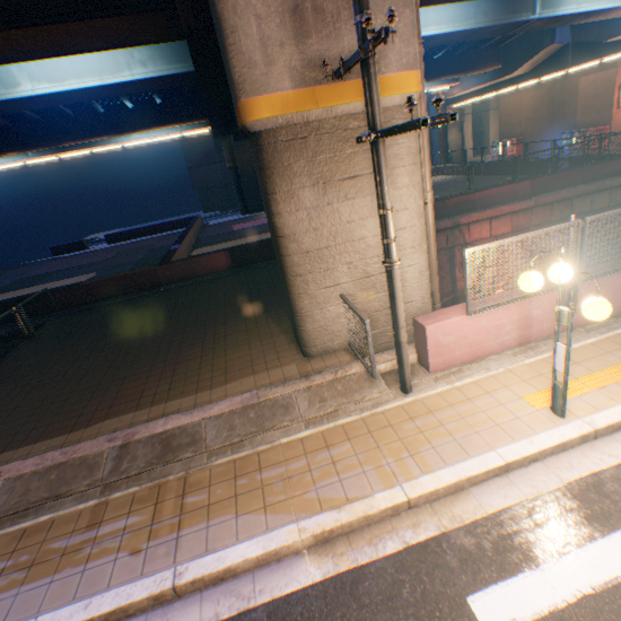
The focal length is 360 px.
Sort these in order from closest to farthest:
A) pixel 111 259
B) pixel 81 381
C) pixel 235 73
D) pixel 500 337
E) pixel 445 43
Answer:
pixel 235 73
pixel 500 337
pixel 81 381
pixel 445 43
pixel 111 259

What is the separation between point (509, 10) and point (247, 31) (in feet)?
52.5

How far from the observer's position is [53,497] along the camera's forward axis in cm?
562

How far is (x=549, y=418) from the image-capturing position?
16.9ft

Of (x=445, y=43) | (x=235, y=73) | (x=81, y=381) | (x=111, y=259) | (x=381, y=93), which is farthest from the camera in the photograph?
(x=111, y=259)

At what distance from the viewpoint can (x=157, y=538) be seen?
469 centimetres

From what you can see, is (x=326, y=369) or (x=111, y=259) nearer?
(x=326, y=369)

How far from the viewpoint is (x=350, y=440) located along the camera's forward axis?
5.54 meters

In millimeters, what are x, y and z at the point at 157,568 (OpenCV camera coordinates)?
(-1774, 2995, 4324)

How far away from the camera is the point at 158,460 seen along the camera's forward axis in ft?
19.3

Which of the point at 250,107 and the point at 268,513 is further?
the point at 250,107

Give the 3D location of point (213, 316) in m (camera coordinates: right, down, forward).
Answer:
(-2.94, 0.18, 11.13)

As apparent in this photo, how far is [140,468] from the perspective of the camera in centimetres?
581

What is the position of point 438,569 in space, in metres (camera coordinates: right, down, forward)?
(1.37, 2.75, 3.88)

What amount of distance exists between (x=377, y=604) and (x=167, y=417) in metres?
4.50

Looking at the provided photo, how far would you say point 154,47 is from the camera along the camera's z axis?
42.3 feet

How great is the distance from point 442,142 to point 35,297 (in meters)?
38.4

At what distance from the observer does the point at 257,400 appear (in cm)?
656

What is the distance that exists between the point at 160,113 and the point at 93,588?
25.5 m

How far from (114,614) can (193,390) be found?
3798 mm

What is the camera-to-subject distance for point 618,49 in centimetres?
1998

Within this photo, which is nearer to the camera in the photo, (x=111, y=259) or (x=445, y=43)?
(x=445, y=43)

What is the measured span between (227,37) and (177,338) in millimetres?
7194
